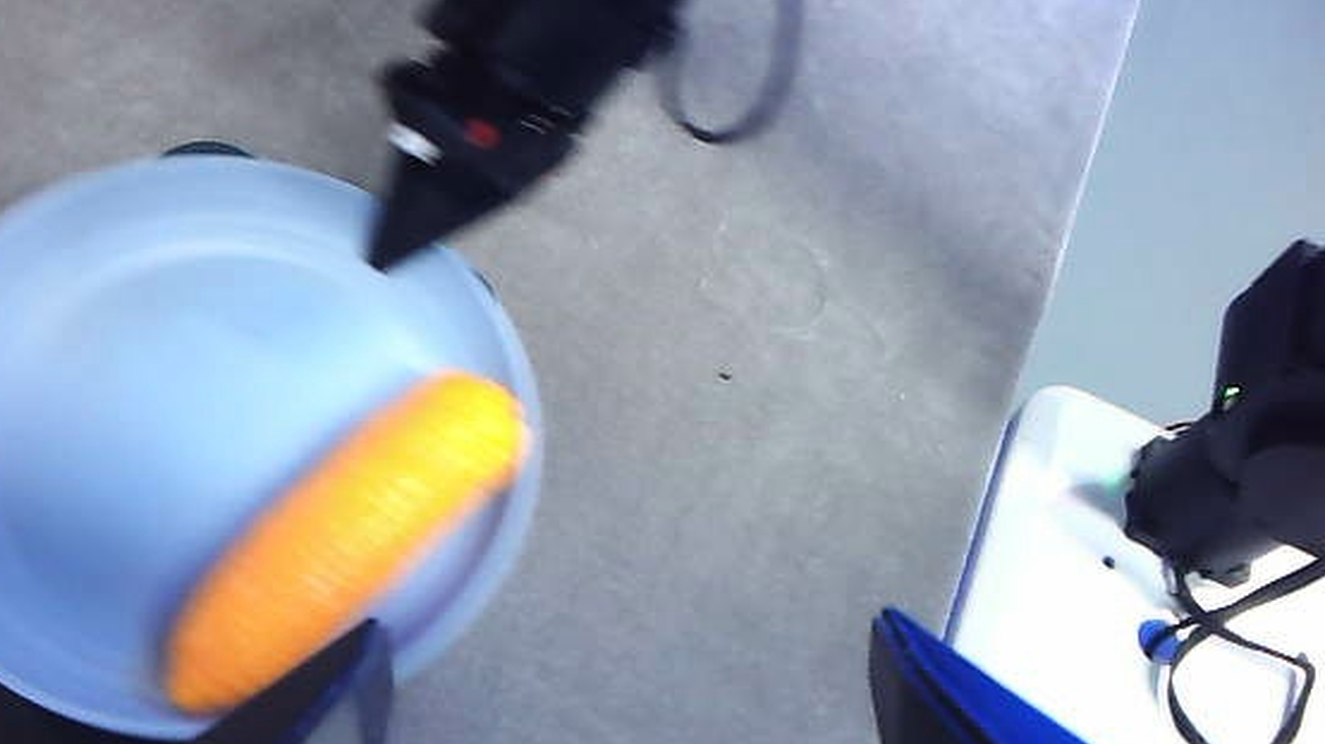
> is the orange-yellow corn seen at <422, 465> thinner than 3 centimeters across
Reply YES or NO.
NO
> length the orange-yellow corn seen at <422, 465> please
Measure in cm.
14.7 centimeters, roughly.
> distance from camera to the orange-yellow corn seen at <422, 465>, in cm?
About 37.5 centimeters.
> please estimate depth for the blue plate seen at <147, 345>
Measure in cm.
The depth is 38.7 centimeters.
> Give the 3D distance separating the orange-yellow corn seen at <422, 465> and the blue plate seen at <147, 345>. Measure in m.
They're about 0.109 meters apart.
